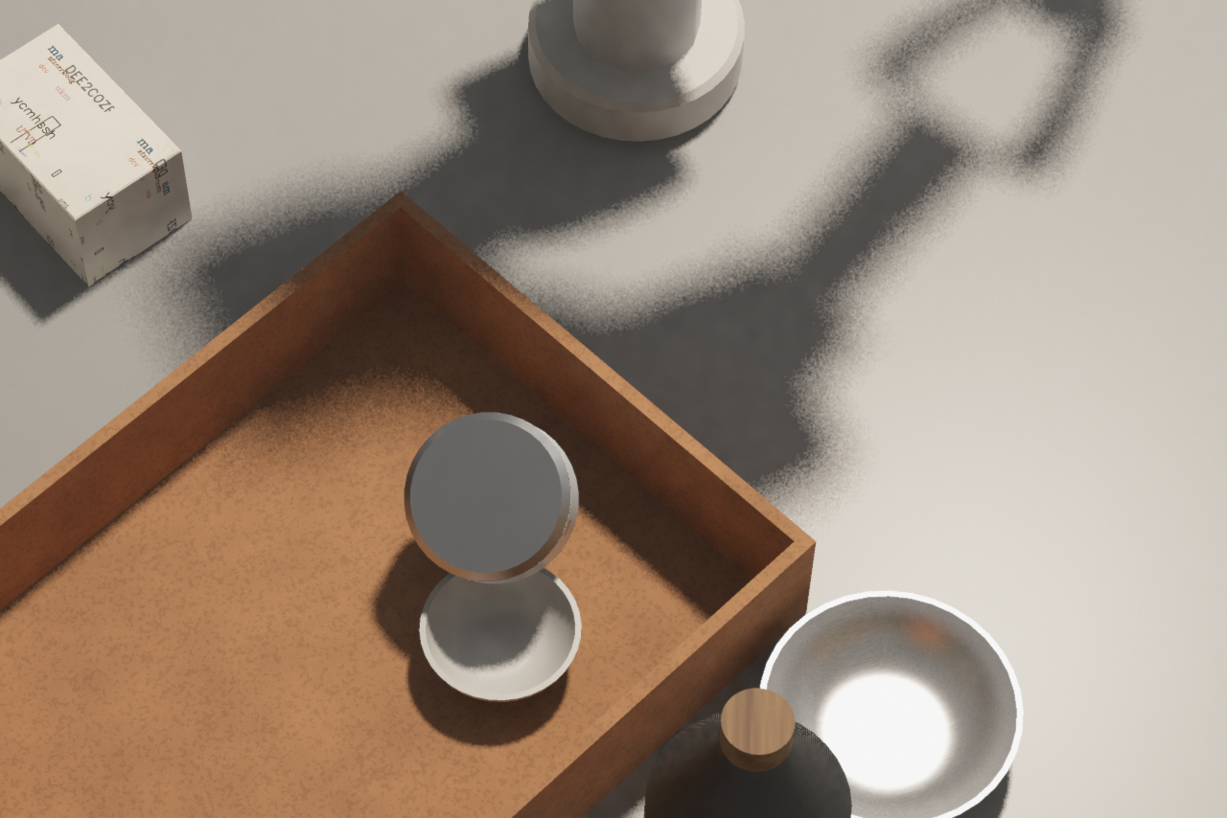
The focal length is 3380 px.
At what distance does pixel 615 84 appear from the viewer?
1.876 meters

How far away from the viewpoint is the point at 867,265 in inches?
73.12

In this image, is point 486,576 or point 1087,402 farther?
point 1087,402

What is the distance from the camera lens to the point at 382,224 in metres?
1.780

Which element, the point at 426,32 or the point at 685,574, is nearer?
the point at 685,574

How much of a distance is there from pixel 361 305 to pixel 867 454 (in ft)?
0.929

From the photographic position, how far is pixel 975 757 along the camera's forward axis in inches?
66.58

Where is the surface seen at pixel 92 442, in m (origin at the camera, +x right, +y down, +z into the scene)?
(-0.263, 0.017, 1.704)

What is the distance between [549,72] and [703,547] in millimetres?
299

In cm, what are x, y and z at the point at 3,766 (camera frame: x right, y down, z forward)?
(-30.5, 17.9, 168.8)

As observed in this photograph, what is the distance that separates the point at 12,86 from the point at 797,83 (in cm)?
44.0

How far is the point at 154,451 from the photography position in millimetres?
1750

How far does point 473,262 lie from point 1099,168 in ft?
1.227

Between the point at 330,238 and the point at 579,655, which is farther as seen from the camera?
the point at 330,238

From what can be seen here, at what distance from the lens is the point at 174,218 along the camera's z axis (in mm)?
1854

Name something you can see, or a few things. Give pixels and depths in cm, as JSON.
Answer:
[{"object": "can", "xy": [491, 498], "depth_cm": 168.7}]

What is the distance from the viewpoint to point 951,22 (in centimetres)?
194.6

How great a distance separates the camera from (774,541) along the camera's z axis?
1.699 meters
